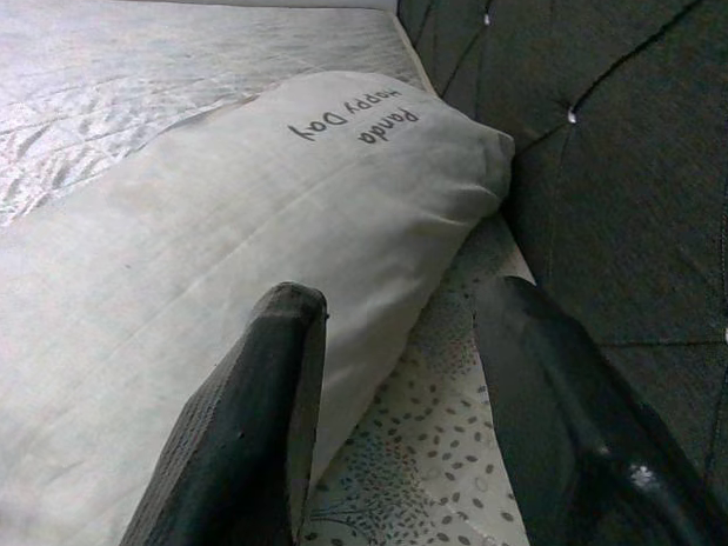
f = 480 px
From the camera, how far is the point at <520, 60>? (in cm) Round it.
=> 55 centimetres
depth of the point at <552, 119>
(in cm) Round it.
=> 49 centimetres
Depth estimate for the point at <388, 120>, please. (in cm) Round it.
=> 46 centimetres
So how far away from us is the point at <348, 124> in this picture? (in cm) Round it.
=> 44 centimetres
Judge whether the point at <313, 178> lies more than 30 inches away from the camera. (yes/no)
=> no
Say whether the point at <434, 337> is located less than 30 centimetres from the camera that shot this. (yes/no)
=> no
